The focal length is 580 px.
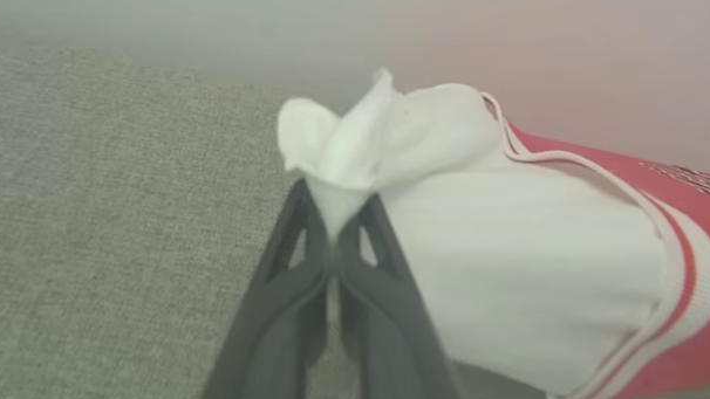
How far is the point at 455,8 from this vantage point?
384mm

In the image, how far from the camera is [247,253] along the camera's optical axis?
19.8cm

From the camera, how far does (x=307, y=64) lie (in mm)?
425

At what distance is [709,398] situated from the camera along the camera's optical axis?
198mm

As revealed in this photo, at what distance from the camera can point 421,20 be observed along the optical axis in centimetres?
39.1

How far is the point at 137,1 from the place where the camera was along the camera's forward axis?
40.4 cm

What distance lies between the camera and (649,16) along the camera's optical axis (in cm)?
37.3

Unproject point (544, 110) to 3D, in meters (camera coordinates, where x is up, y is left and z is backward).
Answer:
(0.067, -0.142, -0.429)

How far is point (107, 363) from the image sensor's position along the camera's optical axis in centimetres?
15.9

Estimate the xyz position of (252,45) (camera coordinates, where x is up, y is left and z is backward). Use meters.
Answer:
(0.114, 0.076, -0.417)

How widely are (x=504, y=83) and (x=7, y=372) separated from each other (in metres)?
0.36

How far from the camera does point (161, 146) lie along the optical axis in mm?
229

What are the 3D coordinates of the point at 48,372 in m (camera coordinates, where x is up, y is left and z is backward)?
(-0.045, 0.081, -0.154)
